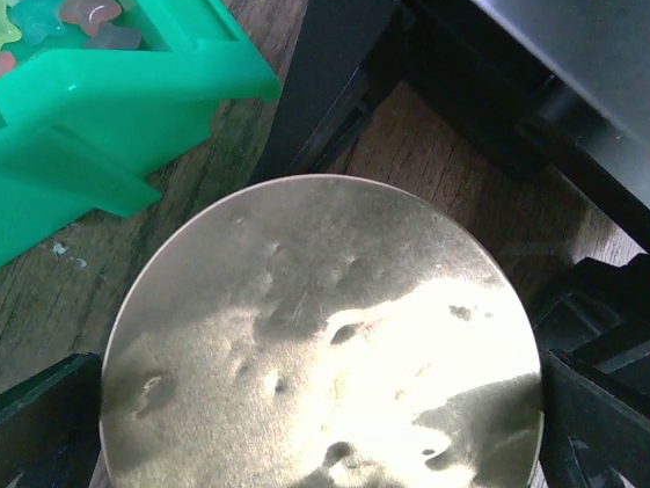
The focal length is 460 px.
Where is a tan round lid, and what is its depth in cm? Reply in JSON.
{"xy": [320, 336], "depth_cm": 8.5}
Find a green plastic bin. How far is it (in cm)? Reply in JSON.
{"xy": [61, 139], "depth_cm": 9.2}
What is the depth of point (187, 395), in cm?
8.3
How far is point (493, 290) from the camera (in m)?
0.085
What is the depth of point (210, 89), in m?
0.110
